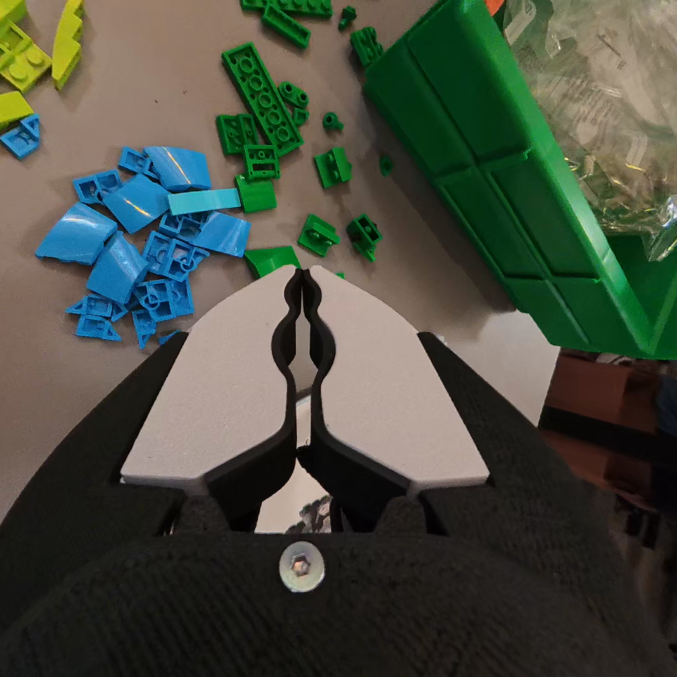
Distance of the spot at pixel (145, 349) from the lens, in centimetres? 15.4 cm
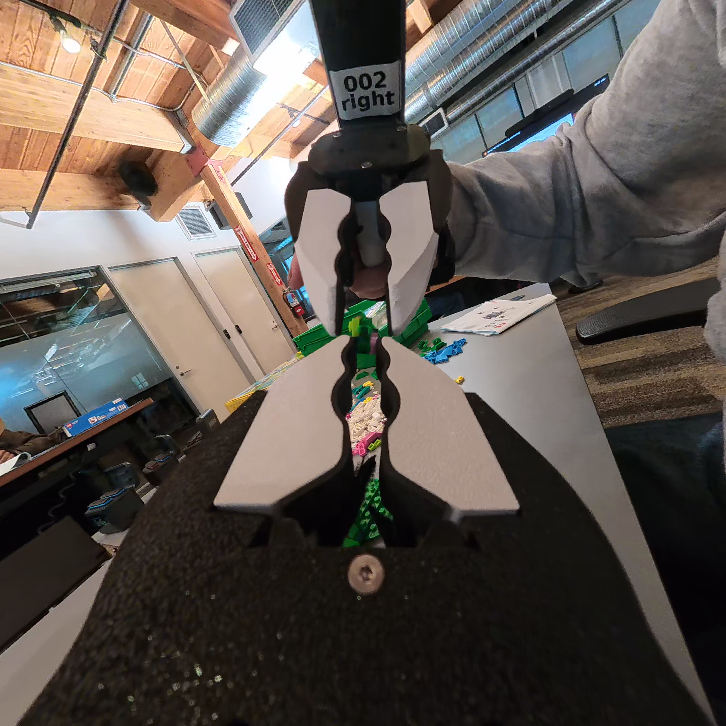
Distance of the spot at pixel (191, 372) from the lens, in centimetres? 412.3 cm
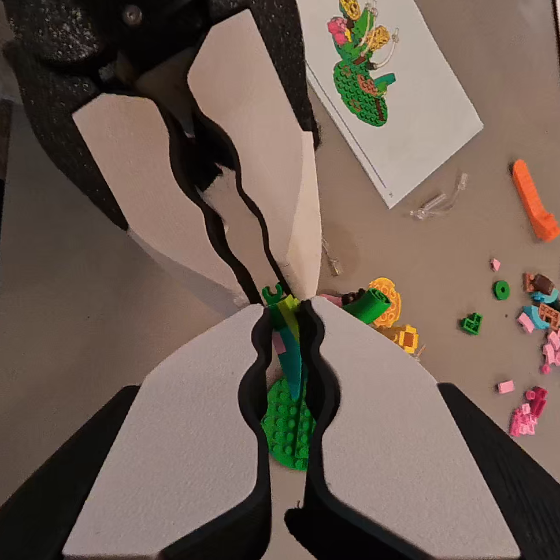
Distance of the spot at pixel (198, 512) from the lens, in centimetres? 6.6 cm
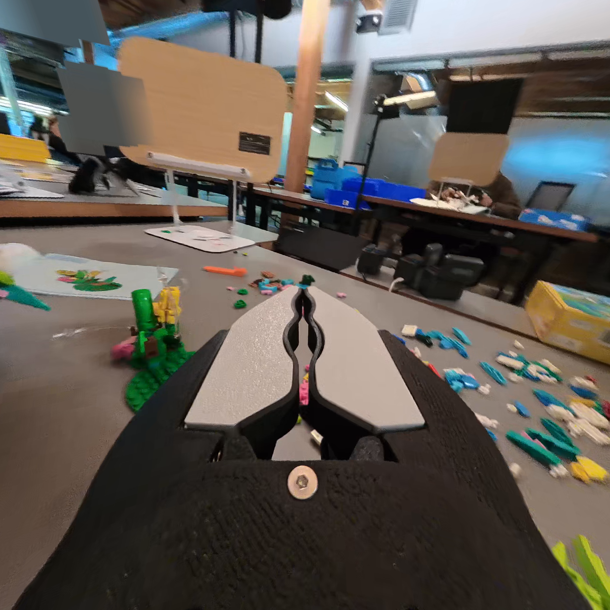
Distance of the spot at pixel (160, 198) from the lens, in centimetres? 82.0 cm
